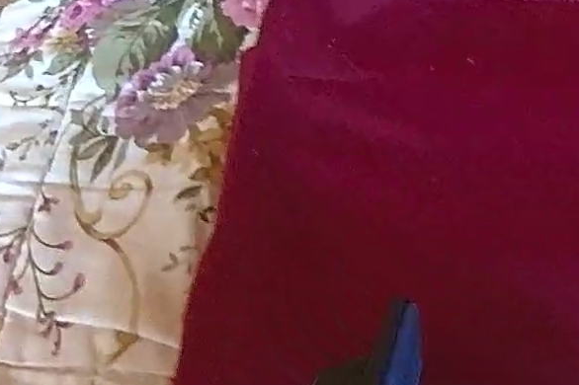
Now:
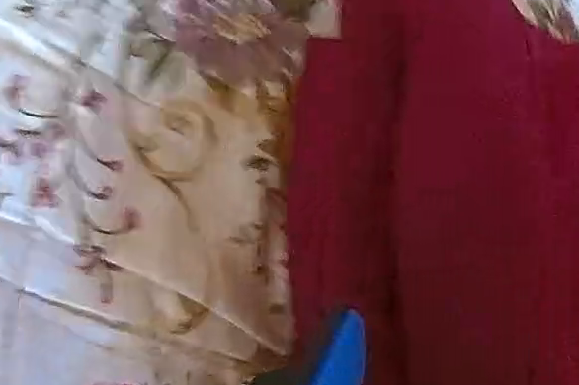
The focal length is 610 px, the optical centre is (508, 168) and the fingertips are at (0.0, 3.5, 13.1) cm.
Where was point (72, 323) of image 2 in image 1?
[28, 378]
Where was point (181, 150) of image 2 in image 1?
[119, 212]
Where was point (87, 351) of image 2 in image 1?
out of view
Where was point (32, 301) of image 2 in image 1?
[0, 368]
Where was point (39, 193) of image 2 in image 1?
[9, 288]
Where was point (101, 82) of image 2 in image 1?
[54, 190]
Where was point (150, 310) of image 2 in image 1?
[90, 350]
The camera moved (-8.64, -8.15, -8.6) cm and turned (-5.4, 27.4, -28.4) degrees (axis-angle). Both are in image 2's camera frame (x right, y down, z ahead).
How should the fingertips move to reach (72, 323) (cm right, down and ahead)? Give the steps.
In image 1: (28, 378)
Lens distortion: too large to triangulate
Estimated depth ≈ 13.9 cm
Right of the camera ≈ -12.6 cm
Down from the camera ≈ 4.5 cm
Offset = (right, down, depth) - fingertips = (-12.6, 4.5, 13.9) - (0.0, 3.5, 13.1) = (-12.6, 1.0, 0.8) cm
Between the fingers? no
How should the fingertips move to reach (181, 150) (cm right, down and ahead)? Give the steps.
In image 1: (119, 212)
Lens distortion: too large to triangulate
Estimated depth ≈ 19.1 cm
Right of the camera ≈ -11.4 cm
Down from the camera ≈ -0.6 cm
Offset = (right, down, depth) - fingertips = (-11.4, -0.6, 19.1) - (0.0, 3.5, 13.1) = (-11.4, -4.1, 6.0) cm
Between the fingers? no
